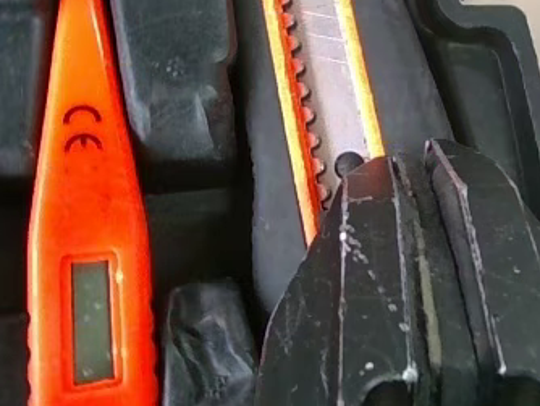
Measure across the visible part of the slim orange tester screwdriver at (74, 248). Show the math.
Actual span ≈ 1.6 cm
Endpoints: (27, 248), (147, 248)
Apparent span = 147 − 27 = 120 px
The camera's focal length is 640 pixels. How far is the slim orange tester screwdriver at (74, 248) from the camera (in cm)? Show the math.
Depth = focal length × actual span ÷ apparent span = 640 × 1.6 ÷ 120 = 8.5 cm
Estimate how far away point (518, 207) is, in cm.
7.5
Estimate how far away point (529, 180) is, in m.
0.106
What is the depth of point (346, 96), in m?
0.107
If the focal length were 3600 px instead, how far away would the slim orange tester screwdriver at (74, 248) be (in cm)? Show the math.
Depth = focal length × actual span ÷ apparent span = 3600 × 1.6 ÷ 120 = 48.0 cm
